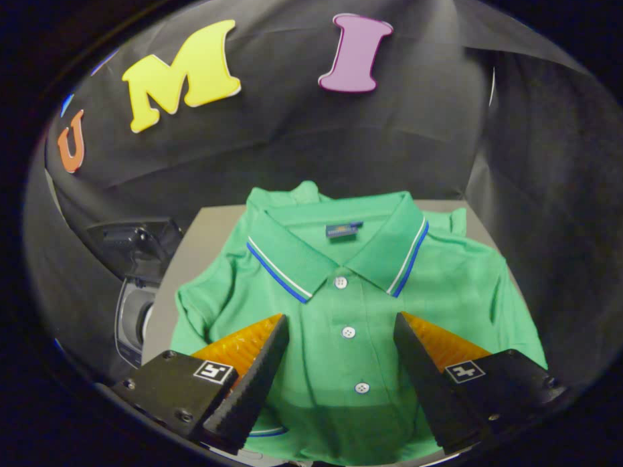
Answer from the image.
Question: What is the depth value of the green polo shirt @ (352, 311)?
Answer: That's 13.1 centimeters.

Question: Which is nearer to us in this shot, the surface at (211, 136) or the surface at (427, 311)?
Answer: The surface at (427, 311) is in front.

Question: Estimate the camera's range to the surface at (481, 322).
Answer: Around 10.3 centimeters.

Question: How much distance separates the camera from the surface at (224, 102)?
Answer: 39.7 centimeters from the camera.

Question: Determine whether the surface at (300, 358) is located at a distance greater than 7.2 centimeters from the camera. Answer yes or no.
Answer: yes

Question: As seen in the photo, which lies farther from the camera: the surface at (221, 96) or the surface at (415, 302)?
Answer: The surface at (221, 96) is deeper.

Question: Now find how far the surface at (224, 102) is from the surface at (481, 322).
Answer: Roughly 62.7 centimeters in a straight line.

